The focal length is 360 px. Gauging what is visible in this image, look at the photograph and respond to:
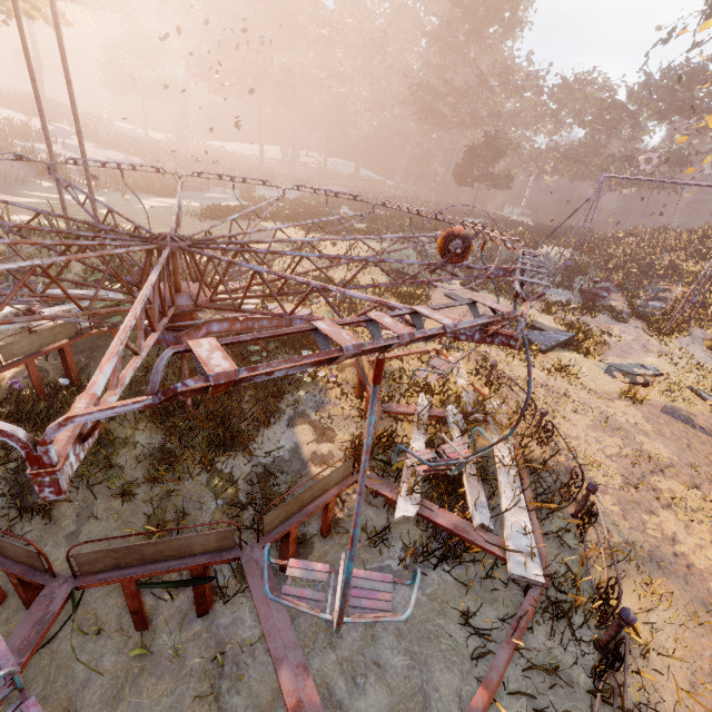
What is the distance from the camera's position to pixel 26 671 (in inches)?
152

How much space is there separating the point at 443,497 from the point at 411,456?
189 centimetres

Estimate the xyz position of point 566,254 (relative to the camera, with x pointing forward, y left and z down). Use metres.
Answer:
(25.30, -14.98, -7.23)

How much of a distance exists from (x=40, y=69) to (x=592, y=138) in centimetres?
6784

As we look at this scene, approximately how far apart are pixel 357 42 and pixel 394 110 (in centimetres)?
1176

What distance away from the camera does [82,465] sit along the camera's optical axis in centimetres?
600

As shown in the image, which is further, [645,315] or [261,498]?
[645,315]

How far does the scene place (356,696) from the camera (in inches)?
146

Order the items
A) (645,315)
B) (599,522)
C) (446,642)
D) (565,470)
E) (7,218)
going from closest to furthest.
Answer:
(446,642)
(599,522)
(565,470)
(7,218)
(645,315)

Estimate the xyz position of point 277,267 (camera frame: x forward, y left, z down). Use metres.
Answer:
(16.08, 3.54, -3.99)

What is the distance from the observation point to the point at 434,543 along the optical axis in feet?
17.1

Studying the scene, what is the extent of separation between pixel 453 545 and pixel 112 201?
1064 inches

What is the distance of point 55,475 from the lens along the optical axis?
3.48 ft

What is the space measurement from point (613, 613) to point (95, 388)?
5717mm

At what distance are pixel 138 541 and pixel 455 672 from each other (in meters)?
4.55

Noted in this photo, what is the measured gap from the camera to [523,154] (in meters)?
54.4

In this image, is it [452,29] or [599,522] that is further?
[452,29]

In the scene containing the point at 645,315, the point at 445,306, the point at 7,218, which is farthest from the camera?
the point at 645,315

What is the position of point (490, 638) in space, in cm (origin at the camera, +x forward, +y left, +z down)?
(413, -156, 327)

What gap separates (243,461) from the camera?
5738 millimetres

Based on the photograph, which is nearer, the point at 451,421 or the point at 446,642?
the point at 446,642

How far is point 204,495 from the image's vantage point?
5484 millimetres

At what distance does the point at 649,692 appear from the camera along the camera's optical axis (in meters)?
3.92
